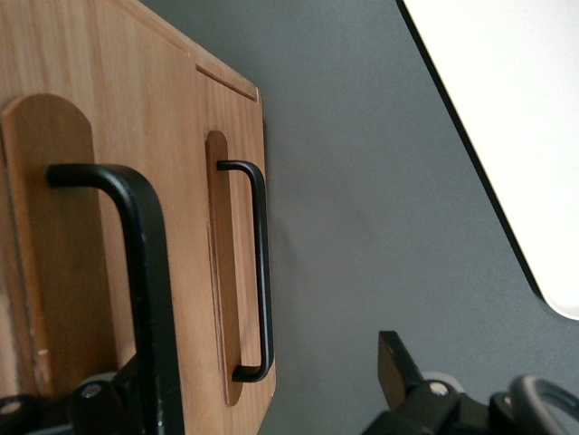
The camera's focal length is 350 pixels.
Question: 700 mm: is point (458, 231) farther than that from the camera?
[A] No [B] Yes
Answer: A

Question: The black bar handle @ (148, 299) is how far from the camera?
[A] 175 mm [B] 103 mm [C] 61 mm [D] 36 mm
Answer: B

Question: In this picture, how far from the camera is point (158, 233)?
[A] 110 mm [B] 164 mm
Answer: A

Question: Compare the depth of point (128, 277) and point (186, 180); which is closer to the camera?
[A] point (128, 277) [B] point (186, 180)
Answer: A

